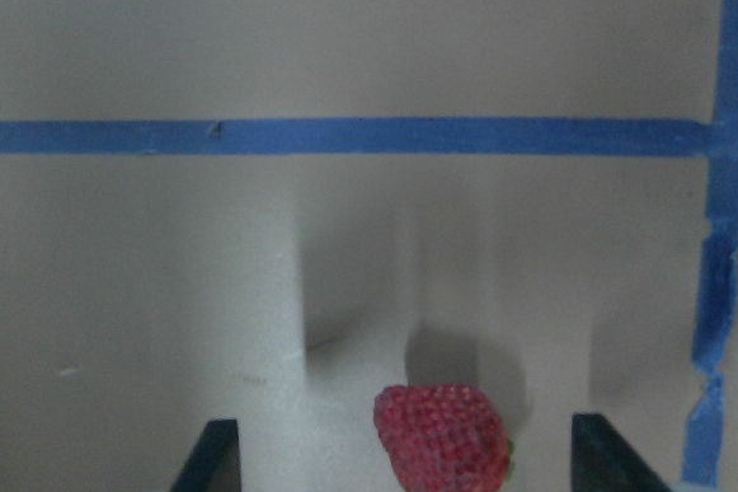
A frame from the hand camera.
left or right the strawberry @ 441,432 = Right
